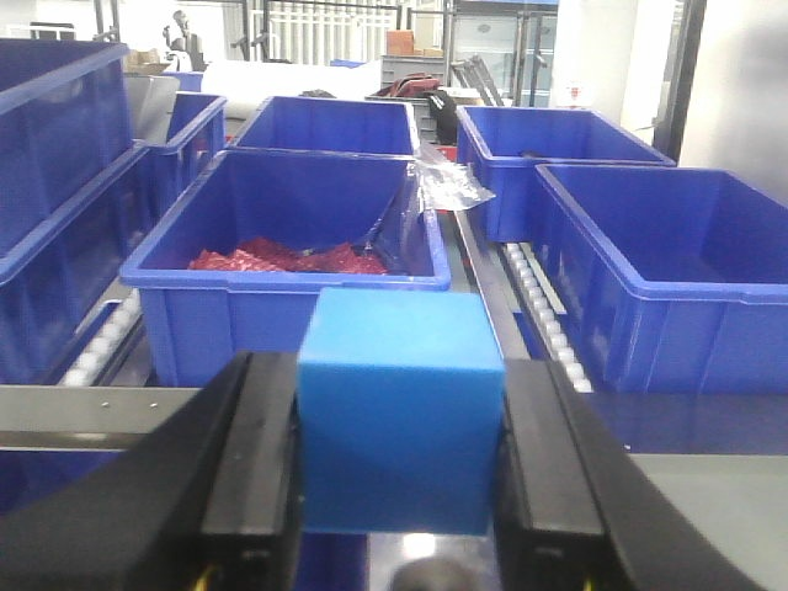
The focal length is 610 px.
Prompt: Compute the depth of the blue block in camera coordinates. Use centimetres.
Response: 10.0

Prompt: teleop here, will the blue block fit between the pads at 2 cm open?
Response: No.

